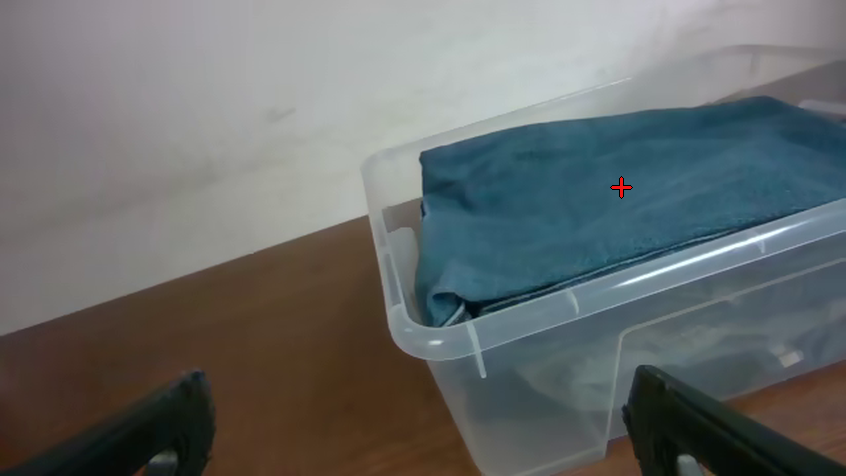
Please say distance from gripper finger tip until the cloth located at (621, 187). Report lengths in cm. roughly 24.8 centimeters
